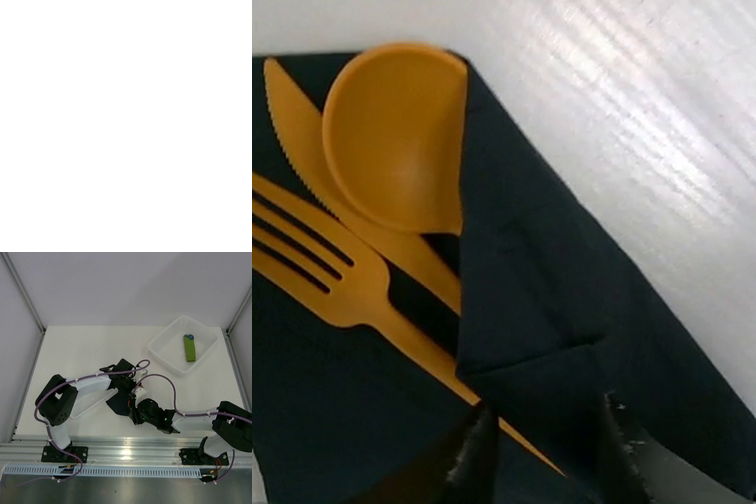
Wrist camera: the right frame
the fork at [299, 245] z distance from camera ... 0.14 metres
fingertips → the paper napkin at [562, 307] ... 0.03 metres
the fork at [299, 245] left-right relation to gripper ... left
